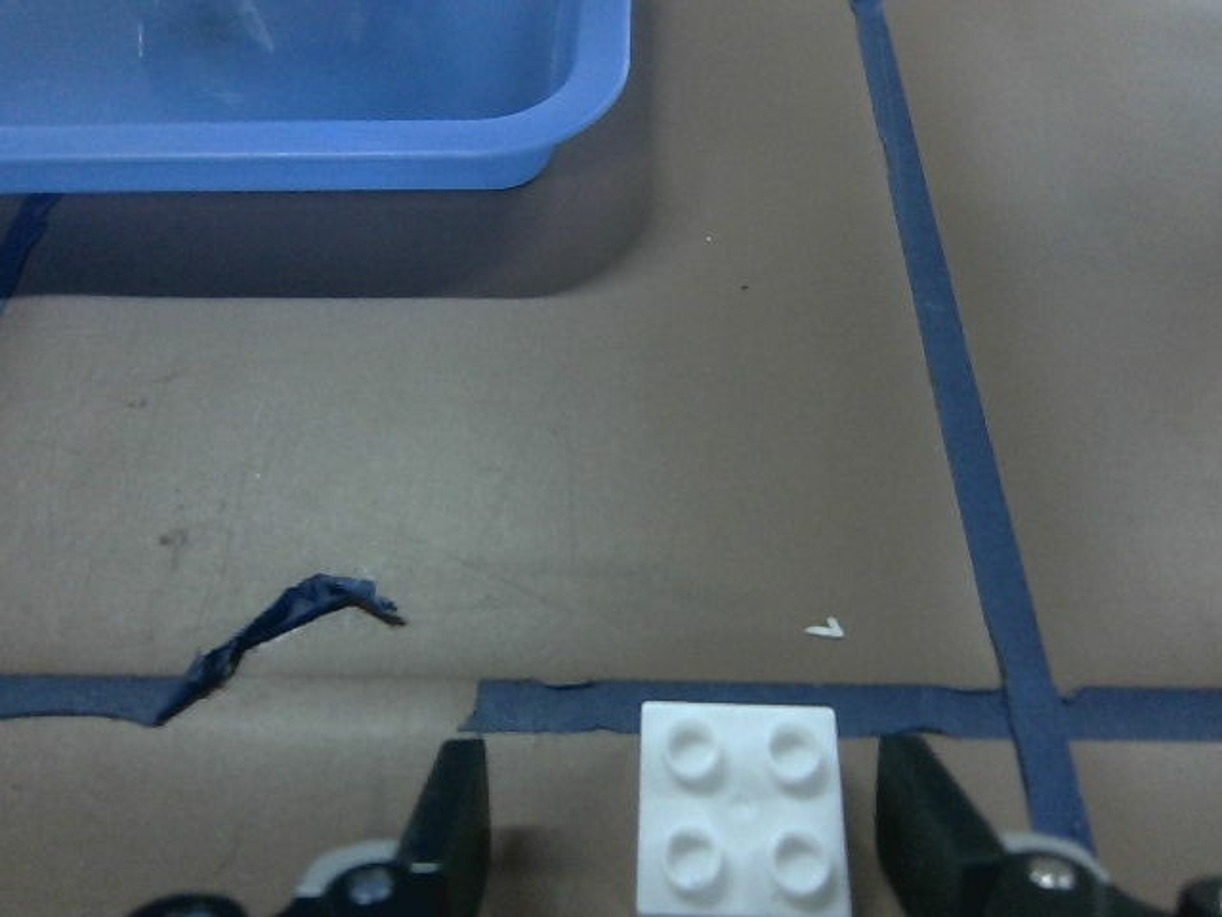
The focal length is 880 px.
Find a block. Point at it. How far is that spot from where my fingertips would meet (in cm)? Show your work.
Where the fingertips would meet: pixel (682, 784), depth ≈ 16.0 cm
Block: pixel (739, 839), depth ≈ 13.5 cm
Forward = object depth − fingertip depth = 13.5 − 16.0 = -2.5 cm
Right of the fingertips ≈ 0.7 cm
Down from the fingertips ≈ -0.1 cm
Distance = √(forward² + right² + down²) = √((-2.5)² + 0.7² + (-0.1)²) = 2.6 cm
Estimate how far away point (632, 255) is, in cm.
23.1
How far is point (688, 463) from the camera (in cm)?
19.7
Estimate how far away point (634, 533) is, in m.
0.188
